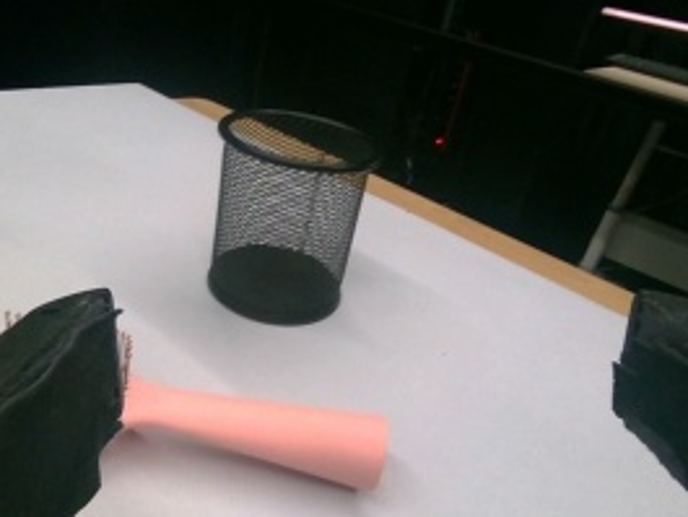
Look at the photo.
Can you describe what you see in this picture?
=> A black mesh pen holder stands upright near a pink-handled brush, with two dark gripper fingers at the sides of the view.
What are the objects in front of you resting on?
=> A white-covered tabletop
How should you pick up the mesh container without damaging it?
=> Grip it gently around its sides so that the thin mesh doesn't bend.
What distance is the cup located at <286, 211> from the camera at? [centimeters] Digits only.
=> 28.7
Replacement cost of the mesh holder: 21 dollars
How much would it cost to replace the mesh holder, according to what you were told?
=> 21 dollars
